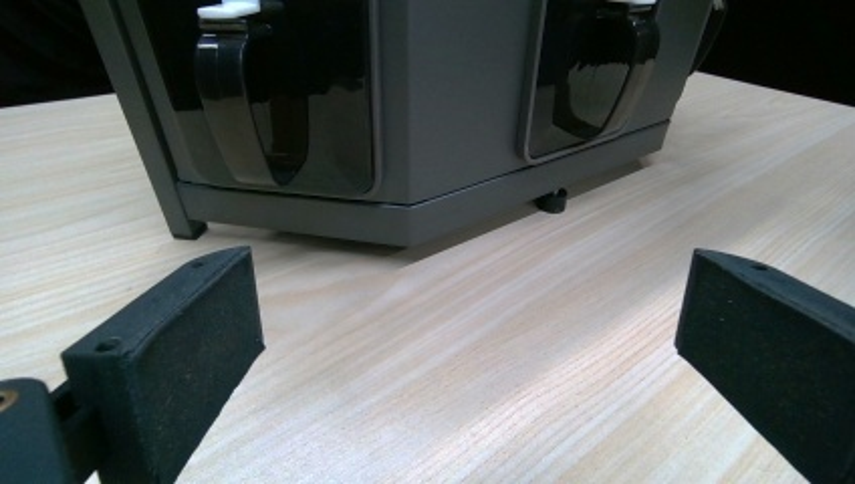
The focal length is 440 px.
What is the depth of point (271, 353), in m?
0.19
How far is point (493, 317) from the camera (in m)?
0.22
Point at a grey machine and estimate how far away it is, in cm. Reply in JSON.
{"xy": [444, 111], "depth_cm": 21.3}
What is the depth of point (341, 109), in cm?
20.2
